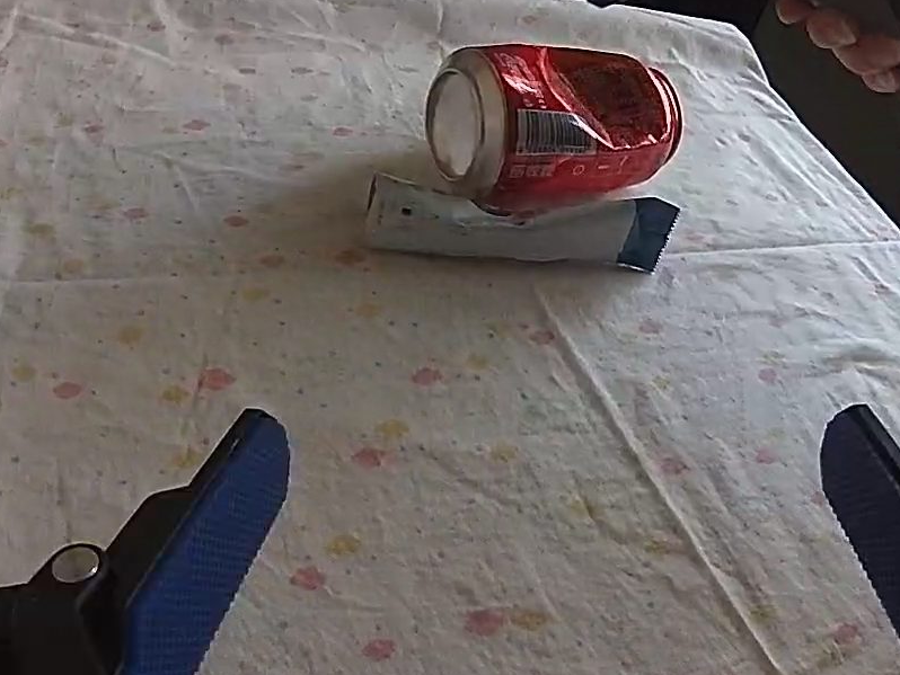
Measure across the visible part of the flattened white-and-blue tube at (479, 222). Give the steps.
Real span ≈ 12.6 cm
Edges: (366, 213), (668, 237)
Apparent span = √((668 − 366)² + (237 − 213)²) = 303 px
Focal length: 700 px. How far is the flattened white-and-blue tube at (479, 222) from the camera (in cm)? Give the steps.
Depth = focal length × real span / apparent span = 700 × 12.6 / 303 = 29.1 cm
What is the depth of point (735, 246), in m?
0.347
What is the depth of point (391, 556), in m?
0.174
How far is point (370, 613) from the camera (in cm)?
16.0
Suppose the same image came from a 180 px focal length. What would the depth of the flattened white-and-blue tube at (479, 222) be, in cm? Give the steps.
Depth = focal length × real span / apparent span = 180 × 12.6 / 303 = 7.5 cm
